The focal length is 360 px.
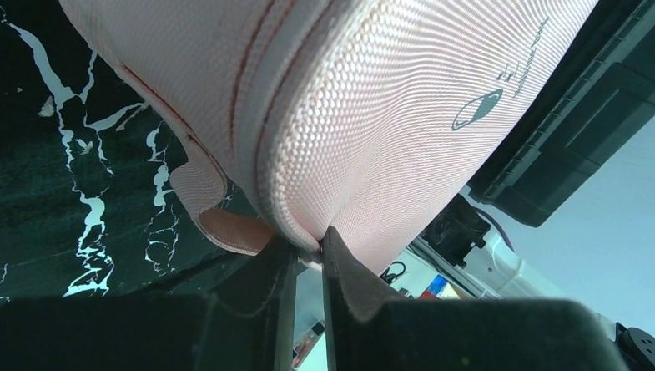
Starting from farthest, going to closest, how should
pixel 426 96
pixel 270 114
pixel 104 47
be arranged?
pixel 426 96, pixel 104 47, pixel 270 114

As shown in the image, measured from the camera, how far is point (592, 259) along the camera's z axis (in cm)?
74.0

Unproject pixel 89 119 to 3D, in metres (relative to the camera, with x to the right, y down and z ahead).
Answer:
(-0.090, -0.025, 0.132)

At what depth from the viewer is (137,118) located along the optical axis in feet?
0.48

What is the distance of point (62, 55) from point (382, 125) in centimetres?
10.5

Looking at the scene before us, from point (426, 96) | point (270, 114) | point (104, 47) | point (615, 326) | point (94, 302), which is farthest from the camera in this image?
point (615, 326)

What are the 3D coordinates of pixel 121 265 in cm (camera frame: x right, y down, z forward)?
(-11.8, 4.5, 20.0)

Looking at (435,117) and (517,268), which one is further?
(517,268)

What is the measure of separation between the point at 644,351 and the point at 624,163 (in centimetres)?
36.9

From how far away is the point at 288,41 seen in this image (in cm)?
7.2

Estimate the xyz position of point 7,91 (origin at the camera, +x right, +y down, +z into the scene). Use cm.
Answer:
(-9.9, -2.9, 10.7)

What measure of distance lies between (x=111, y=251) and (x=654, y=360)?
57.7cm

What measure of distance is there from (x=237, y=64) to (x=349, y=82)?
2.5cm

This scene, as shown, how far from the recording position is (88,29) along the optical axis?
0.331ft

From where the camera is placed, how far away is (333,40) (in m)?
0.07

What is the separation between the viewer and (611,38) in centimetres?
45.5

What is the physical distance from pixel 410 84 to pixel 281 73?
5.1 cm

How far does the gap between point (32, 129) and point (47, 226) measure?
5.0 cm

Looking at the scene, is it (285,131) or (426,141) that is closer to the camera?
(285,131)

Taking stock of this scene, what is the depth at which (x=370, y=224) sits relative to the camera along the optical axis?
0.17 metres

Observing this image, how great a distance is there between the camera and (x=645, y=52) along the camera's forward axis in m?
0.46

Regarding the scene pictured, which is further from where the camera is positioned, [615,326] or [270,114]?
[615,326]

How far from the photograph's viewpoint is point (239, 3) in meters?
0.07
